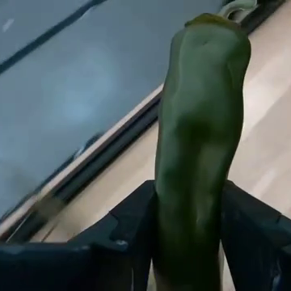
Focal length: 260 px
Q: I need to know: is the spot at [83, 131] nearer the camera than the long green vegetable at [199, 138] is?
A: nope
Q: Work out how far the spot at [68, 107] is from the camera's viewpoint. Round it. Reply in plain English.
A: Along the camera's viewing axis, the spot at [68, 107] is 1.34 m out.
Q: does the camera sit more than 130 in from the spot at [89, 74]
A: nope
